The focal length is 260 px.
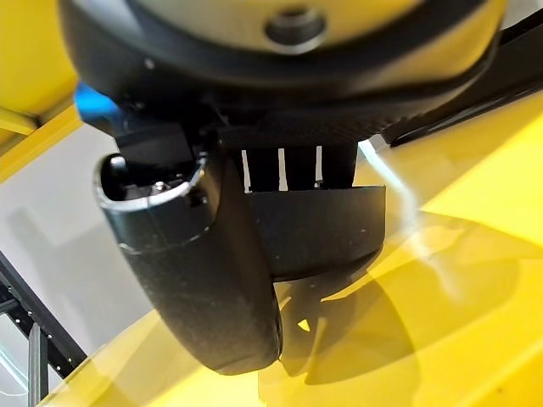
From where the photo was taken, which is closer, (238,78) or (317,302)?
(238,78)

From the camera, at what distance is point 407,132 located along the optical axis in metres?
0.34

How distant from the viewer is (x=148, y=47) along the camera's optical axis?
43 millimetres

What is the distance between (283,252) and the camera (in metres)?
0.09

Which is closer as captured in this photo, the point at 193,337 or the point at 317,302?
the point at 193,337

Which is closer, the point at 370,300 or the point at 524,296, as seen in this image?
the point at 524,296

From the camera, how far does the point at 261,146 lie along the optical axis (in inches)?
2.89

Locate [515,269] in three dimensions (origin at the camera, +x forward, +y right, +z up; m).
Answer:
(0.078, 0.076, -0.018)

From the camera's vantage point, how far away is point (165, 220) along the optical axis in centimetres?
4.8

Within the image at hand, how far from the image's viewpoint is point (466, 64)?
0.160 ft

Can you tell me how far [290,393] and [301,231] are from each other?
57 millimetres

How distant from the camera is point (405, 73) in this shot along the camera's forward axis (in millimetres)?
48

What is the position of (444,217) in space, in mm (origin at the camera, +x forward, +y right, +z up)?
(126, 86, -4)

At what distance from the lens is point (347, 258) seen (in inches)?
4.16

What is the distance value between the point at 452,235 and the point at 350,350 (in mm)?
67

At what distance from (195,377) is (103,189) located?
13.1 centimetres

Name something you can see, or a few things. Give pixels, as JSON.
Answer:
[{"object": "yellow shelf", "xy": [459, 280]}]

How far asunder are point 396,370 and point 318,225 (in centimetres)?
4.9
